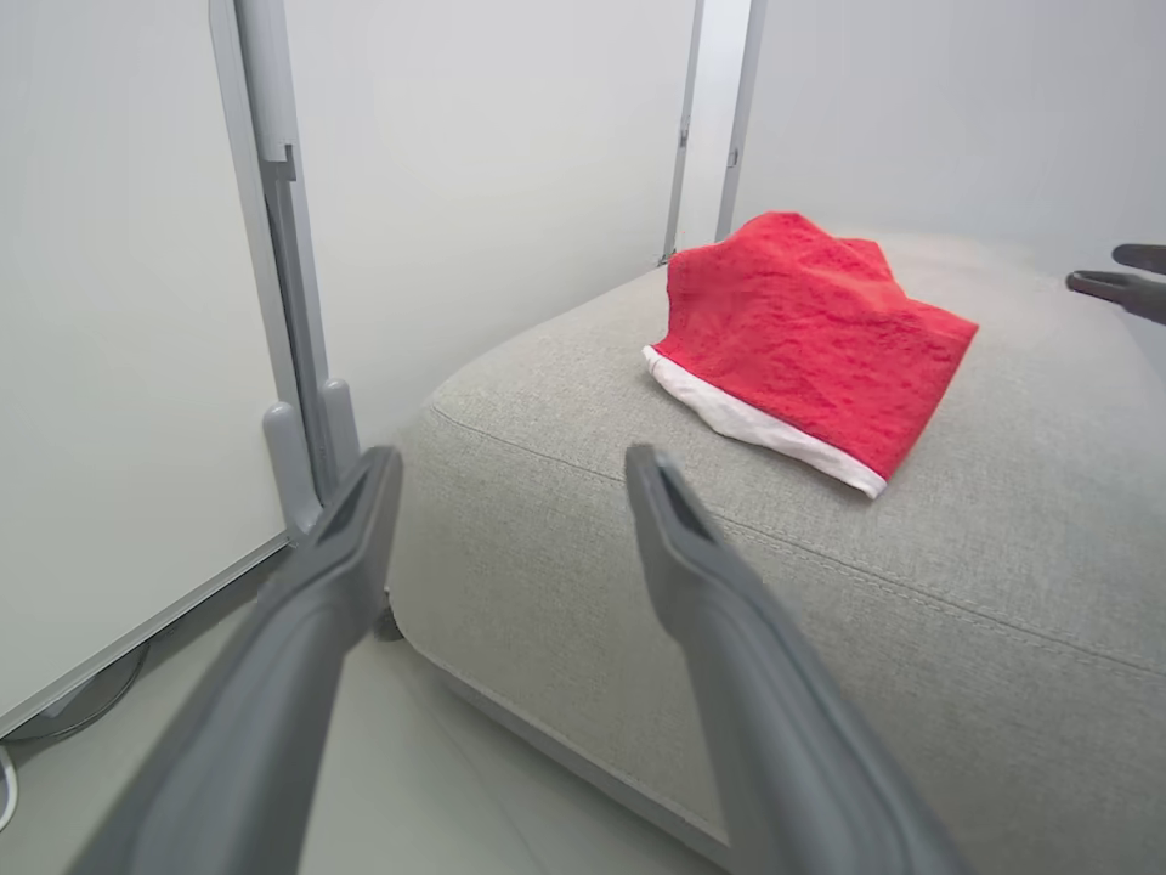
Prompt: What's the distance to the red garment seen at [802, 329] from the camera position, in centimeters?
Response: 34 centimeters

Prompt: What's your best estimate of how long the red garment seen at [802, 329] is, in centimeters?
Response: 18 centimeters

